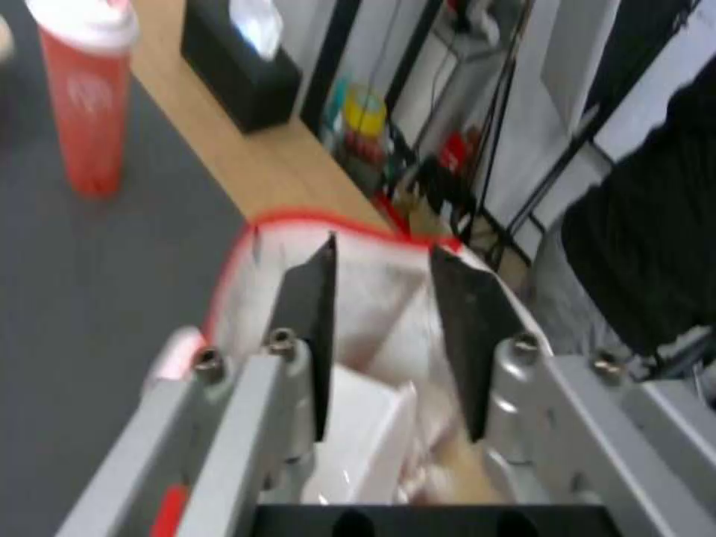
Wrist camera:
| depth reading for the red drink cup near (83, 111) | 15.8 in. |
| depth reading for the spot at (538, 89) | 94.4 in. |
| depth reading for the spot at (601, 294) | 28.6 in. |
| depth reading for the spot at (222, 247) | 21.2 in. |
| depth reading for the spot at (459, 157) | 100.0 in. |
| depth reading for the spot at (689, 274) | 24.3 in. |
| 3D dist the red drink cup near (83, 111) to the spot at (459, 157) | 95.0 in. |
